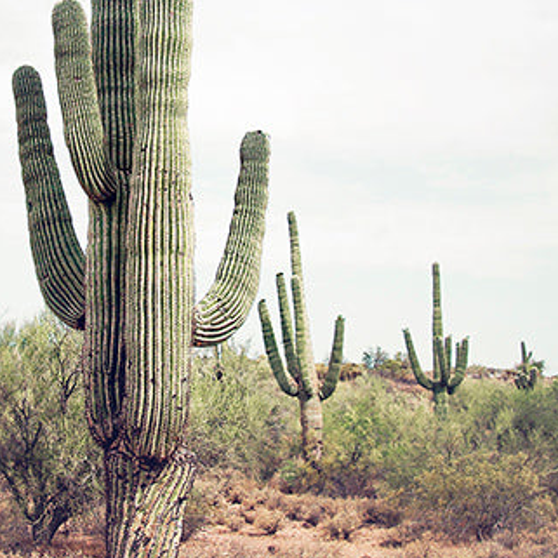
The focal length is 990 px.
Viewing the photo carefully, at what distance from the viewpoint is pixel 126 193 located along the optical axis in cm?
742

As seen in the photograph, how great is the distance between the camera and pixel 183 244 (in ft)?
23.8

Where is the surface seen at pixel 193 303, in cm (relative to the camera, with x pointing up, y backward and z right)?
(-18, -749, -64)

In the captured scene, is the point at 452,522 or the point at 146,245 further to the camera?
the point at 452,522

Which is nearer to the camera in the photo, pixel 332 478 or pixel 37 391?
pixel 37 391

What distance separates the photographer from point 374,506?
18.0 m

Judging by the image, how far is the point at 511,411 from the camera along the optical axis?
2257 cm

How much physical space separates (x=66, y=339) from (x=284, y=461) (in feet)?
22.7

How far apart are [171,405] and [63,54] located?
2.86 m

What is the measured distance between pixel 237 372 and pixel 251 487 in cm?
342

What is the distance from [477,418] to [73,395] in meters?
10.2

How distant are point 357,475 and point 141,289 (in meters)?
14.1

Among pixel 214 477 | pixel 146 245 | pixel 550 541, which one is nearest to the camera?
pixel 146 245

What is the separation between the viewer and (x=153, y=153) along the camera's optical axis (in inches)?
281

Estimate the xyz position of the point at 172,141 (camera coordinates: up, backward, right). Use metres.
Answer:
(1.01, -7.18, -0.78)

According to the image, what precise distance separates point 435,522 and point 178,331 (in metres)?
9.99

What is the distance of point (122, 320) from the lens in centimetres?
732

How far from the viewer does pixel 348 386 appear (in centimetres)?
3459

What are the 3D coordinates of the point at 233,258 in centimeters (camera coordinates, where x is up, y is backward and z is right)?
(19, -861, -40)

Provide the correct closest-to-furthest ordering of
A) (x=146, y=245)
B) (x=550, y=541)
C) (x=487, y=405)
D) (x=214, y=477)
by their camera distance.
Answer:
(x=146, y=245) < (x=550, y=541) < (x=214, y=477) < (x=487, y=405)

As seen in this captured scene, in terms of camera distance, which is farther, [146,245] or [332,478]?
[332,478]

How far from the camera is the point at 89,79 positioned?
7.55 meters

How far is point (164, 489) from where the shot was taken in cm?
733
